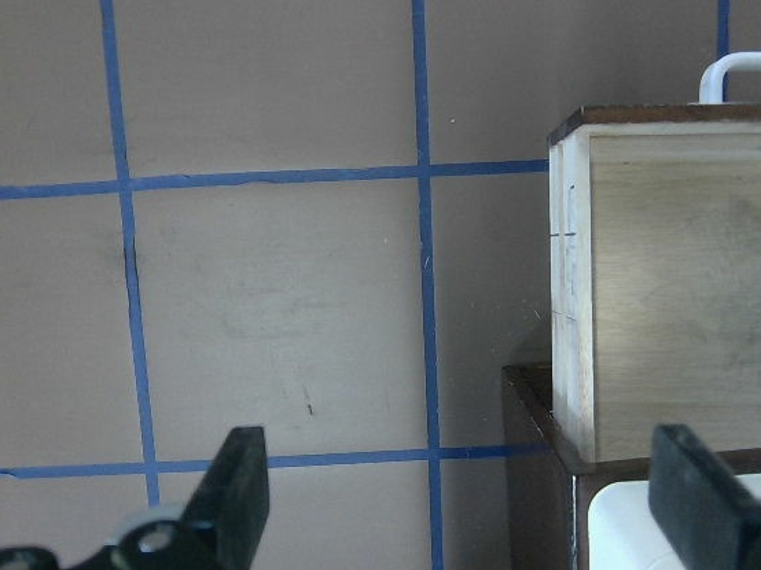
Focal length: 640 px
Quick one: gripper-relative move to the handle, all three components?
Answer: Right 17.8cm, up 11.5cm, forward 23.6cm.
